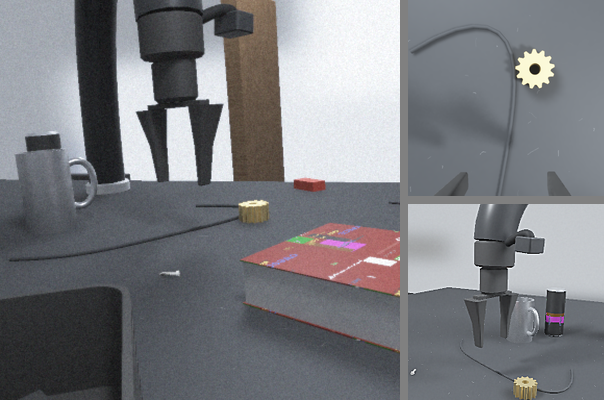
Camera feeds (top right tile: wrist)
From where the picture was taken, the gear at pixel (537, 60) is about twenty centimetres away.
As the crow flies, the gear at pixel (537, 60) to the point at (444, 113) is twelve centimetres.
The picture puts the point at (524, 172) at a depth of twenty-four centimetres.
